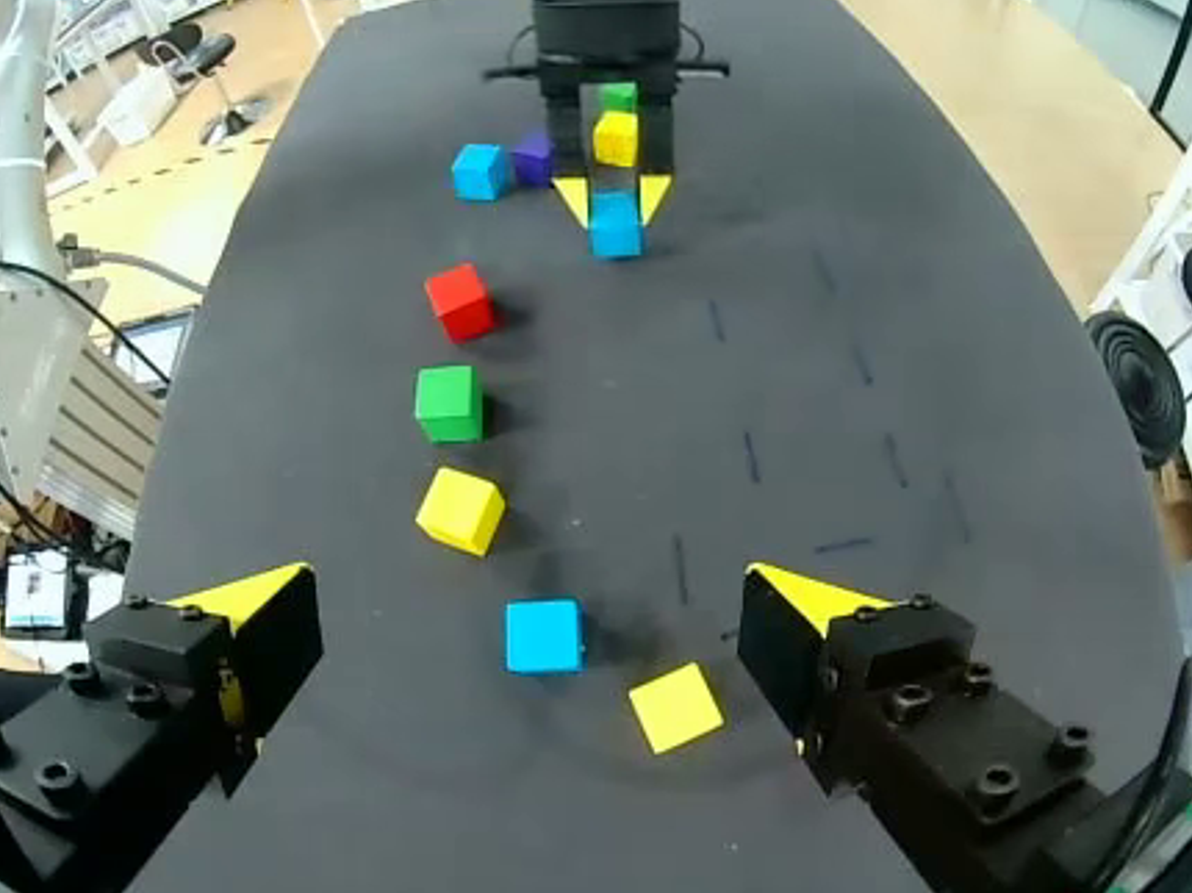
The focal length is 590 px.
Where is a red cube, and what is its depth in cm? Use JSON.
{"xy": [456, 292], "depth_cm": 34.0}
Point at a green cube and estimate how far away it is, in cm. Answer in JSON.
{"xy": [450, 395], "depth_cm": 30.2}
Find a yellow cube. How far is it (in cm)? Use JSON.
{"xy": [461, 511], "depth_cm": 26.5}
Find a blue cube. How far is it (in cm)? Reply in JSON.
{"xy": [541, 625], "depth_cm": 23.2}
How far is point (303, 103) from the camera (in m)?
0.57
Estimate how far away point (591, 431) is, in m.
0.31
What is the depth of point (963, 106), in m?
1.70
